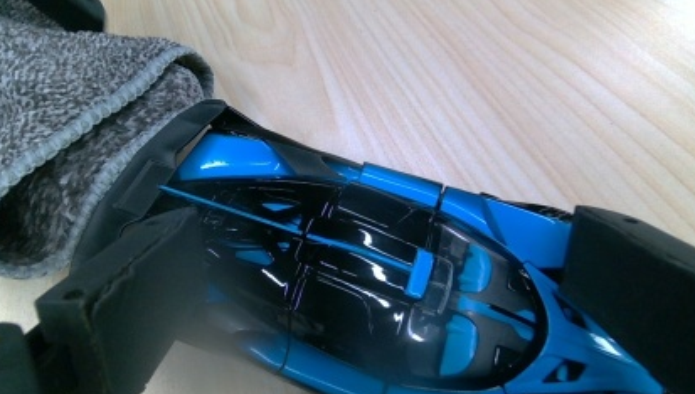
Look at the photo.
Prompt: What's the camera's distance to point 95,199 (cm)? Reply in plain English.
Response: Maybe 10.3 cm.

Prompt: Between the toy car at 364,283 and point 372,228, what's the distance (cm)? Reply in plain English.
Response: My estimate is 1.5 cm.

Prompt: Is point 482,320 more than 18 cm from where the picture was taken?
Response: no

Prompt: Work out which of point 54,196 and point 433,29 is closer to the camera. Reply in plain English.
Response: The closer one is point 54,196.

